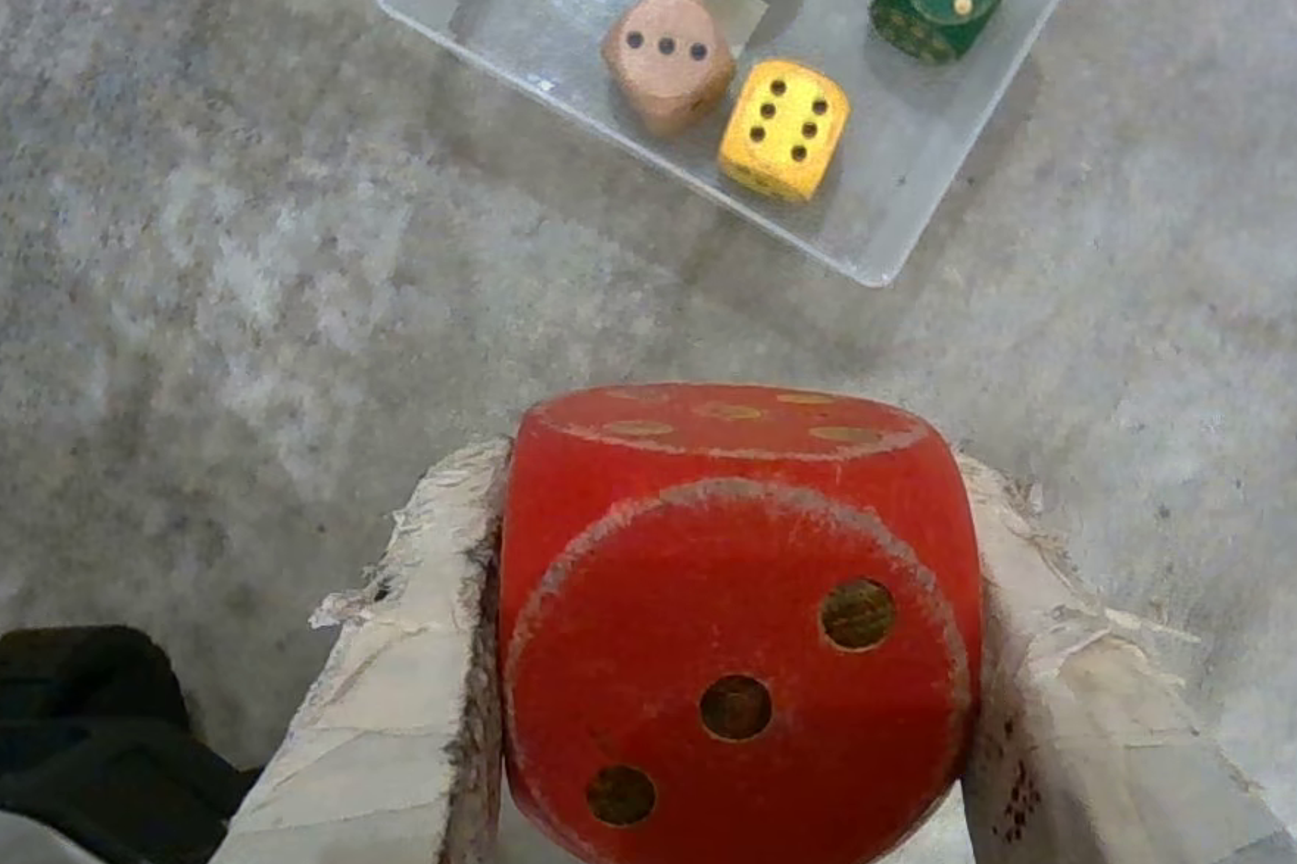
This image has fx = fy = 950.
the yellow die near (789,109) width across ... 5 centimeters
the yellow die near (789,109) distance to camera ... 44 centimeters
